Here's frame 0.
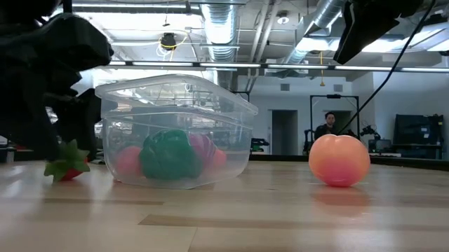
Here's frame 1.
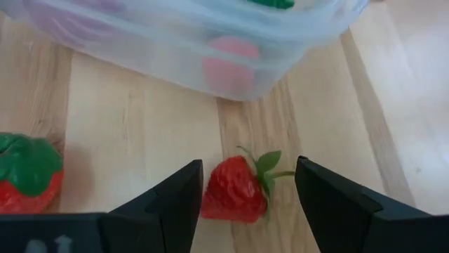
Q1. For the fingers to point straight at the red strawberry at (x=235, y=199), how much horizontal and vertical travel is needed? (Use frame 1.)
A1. left by 0.6 centimetres; down by 1.3 centimetres

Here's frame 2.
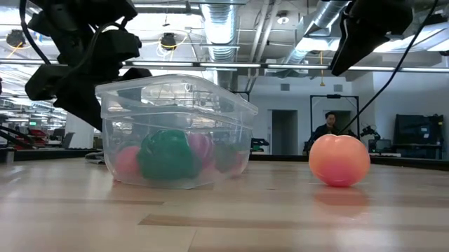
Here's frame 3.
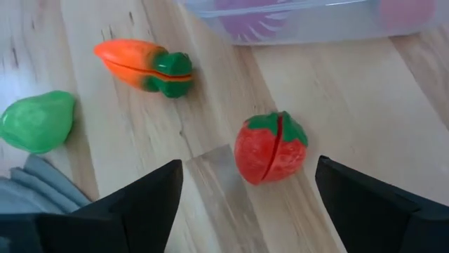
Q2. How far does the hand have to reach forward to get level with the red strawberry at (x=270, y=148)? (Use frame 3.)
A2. 1.9 centimetres

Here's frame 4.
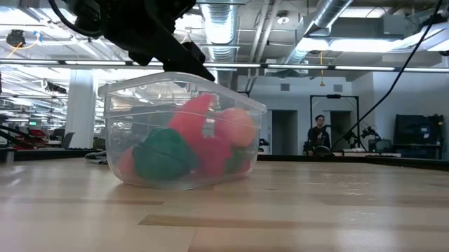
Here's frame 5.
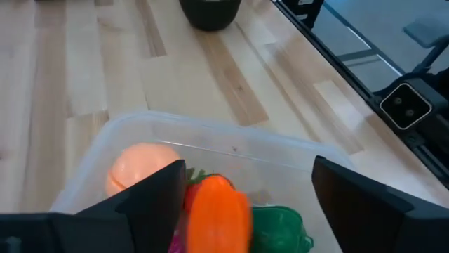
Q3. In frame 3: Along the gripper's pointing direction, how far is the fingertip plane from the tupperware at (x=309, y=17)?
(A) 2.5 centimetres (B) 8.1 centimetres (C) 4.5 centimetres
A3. (C) 4.5 centimetres

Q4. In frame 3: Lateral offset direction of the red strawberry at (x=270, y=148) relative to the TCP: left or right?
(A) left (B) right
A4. (B) right

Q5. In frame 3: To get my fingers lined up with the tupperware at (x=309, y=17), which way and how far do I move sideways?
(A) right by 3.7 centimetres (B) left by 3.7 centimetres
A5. (A) right by 3.7 centimetres

